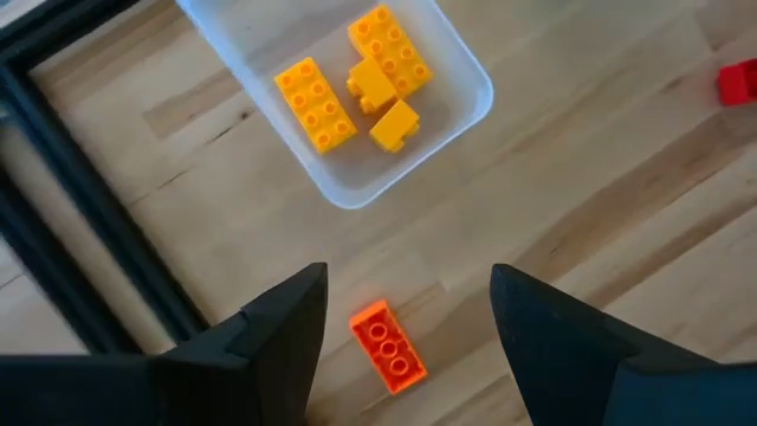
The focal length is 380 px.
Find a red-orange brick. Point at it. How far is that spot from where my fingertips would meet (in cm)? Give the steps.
Where the fingertips would meet: pixel (416, 283), depth ≈ 11.0 cm
Red-orange brick: pixel (389, 347), depth ≈ 29.7 cm
Forward = object depth - fingertip depth = 29.7 - 11.0 = 18.7 cm
Right of the fingertips ≈ -0.3 cm
Down from the fingertips ≈ 8.2 cm
Distance = sqrt(forward^2 + right^2 + down^2) = sqrt(18.7^2 + (-0.3)^2 + 8.2^2) = 20.4 cm
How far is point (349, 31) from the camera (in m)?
0.280
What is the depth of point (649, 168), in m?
0.321
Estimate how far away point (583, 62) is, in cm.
31.1
